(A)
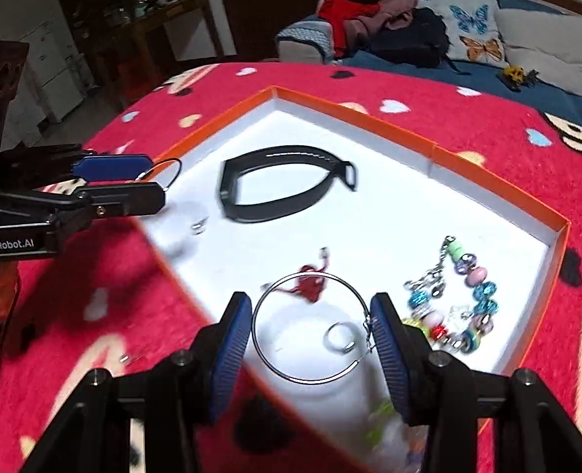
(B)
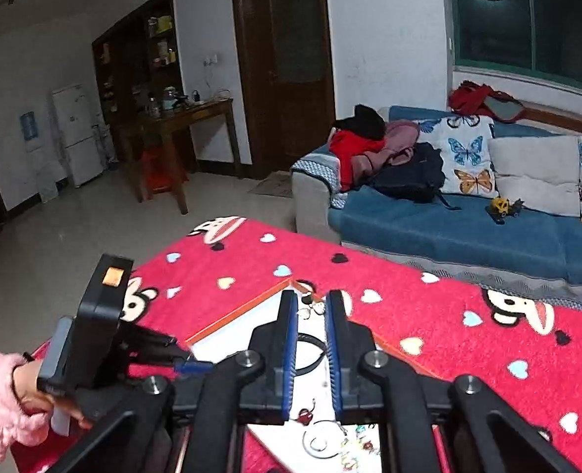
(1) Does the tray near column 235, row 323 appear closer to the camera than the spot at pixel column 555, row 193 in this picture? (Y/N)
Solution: Y
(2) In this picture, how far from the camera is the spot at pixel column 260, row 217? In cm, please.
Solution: 217.5
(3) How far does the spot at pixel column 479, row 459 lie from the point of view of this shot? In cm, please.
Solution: 3.9
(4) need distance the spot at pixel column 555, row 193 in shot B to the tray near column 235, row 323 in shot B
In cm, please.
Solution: 166.4
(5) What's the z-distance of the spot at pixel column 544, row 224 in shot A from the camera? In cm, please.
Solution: 15.3
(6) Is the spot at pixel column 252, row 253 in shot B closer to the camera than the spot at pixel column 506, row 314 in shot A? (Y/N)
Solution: N
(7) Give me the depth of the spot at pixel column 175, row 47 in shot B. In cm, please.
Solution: 254.9
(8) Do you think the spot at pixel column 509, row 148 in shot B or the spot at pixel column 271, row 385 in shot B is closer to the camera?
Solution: spot at pixel column 271, row 385 in shot B
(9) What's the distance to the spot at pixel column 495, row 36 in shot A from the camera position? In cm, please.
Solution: 99.2
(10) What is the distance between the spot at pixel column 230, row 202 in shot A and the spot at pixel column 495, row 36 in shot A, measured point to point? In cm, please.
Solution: 160.7
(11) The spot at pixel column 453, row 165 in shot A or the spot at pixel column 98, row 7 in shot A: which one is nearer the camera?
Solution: spot at pixel column 453, row 165 in shot A
